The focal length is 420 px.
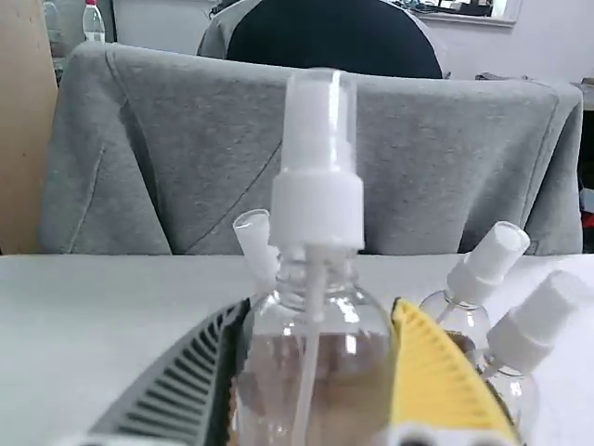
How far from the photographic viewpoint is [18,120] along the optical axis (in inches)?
31.76

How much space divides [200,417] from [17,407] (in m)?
0.261

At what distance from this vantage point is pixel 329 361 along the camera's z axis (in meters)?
0.095

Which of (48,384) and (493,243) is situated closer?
(493,243)

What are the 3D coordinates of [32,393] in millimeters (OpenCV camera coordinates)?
(-177, 113, 279)

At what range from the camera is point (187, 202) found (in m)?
0.381

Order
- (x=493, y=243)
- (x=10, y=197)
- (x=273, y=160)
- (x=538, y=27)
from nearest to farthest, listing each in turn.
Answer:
(x=493, y=243) → (x=273, y=160) → (x=10, y=197) → (x=538, y=27)

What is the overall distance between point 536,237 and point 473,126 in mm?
162

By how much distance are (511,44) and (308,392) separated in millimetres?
2258

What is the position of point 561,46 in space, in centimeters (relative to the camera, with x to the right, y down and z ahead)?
(122.8, -82.2, 194.7)

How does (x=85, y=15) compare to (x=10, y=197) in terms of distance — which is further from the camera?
(x=85, y=15)

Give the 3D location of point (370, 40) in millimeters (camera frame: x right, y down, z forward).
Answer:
(101, -254, 583)

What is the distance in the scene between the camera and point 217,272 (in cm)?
41.2

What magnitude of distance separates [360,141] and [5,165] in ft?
2.341

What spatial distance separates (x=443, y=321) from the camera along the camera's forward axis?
0.218m

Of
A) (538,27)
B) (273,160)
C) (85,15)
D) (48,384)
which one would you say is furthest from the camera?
(538,27)

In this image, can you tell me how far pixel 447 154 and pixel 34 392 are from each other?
1.213ft

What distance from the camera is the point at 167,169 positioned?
360 millimetres

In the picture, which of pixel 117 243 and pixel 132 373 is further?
pixel 117 243

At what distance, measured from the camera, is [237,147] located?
351mm

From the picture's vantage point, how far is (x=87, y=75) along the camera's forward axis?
1.032ft

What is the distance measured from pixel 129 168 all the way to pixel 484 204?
0.336 metres

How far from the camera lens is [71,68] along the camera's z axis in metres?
0.318
